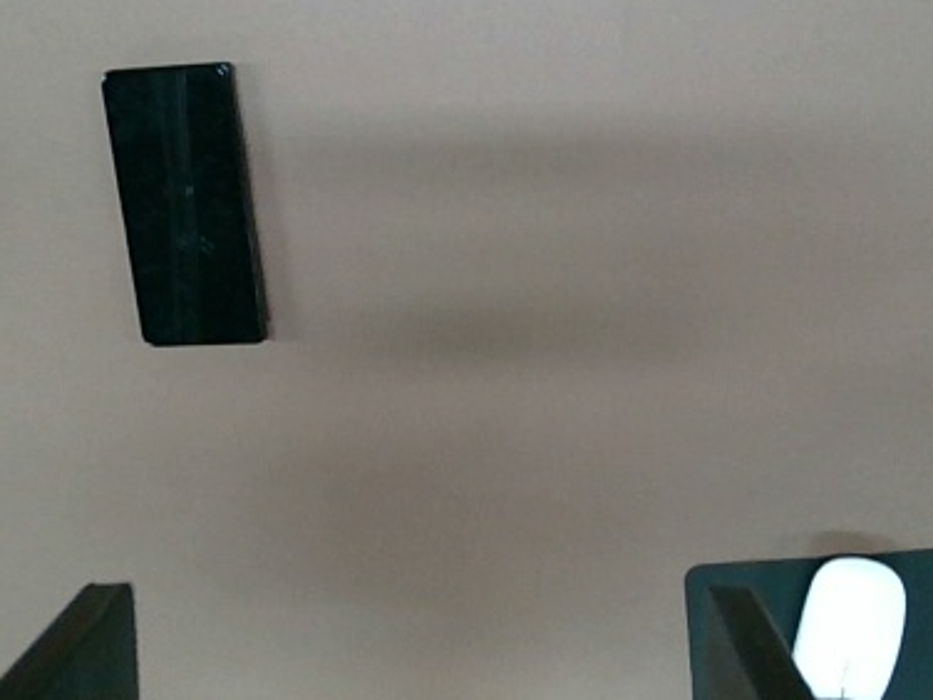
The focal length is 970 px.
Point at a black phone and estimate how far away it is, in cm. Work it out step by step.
Pixel: (179, 147)
Endpoints: (166, 68), (206, 343)
Apparent size = √((206 - 166)² + (343 - 68)²) = 278 px
Physical size ≈ 15.5 cm
Distance = focal length × physical size / apparent size = 970 × 15.5 / 278 = 54.1 cm
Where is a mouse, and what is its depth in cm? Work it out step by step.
Pixel: (852, 624)
Endpoints: (802, 618), (899, 642)
Apparent size = √((899 - 802)² + (642 - 618)²) = 100 px
Physical size ≈ 5.9 cm
Distance = focal length × physical size / apparent size = 970 × 5.9 / 100 = 57.2 cm
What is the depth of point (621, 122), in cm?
50.5
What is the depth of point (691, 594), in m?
0.581
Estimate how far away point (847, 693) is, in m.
0.575
